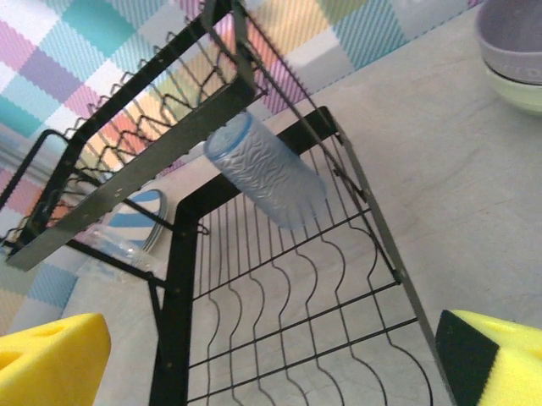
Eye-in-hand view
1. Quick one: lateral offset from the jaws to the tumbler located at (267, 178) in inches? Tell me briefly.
Close to 0.1 inches to the left.
